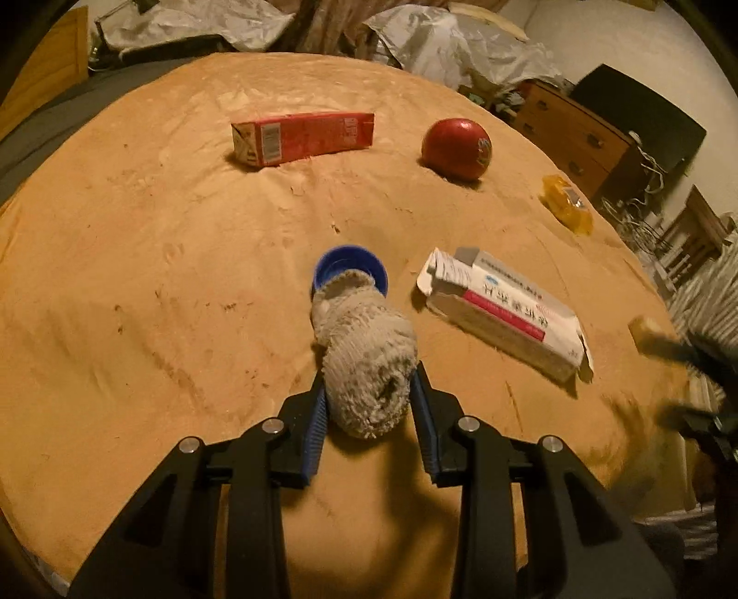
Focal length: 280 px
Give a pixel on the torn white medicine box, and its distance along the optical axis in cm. (503, 314), 14.7 centimetres
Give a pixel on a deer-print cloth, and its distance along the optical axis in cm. I can't see the deer-print cloth here.
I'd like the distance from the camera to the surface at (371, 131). From where the picture was taken, the surface at (371, 131) is about 24.4 centimetres away.
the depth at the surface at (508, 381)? Looking through the camera, the surface at (508, 381) is about 14.6 centimetres away.
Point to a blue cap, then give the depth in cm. (338, 262), 15.0 centimetres
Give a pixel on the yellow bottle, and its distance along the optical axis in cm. There isn't a yellow bottle in this view.
